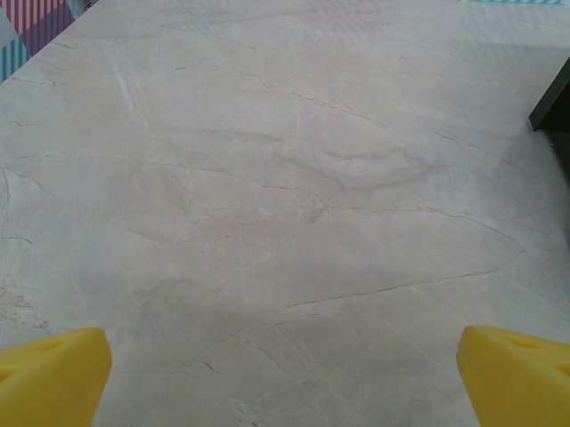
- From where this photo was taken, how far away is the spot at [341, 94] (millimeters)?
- Estimated at 249 millimeters.
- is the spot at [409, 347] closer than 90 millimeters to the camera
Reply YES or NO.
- NO
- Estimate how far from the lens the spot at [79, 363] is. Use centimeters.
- The spot at [79, 363] sits about 8.1 centimeters away.
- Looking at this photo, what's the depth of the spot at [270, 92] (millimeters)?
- Looks like 252 millimeters.
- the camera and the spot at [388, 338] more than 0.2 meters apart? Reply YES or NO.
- NO
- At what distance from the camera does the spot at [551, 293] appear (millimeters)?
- Roughly 155 millimeters.
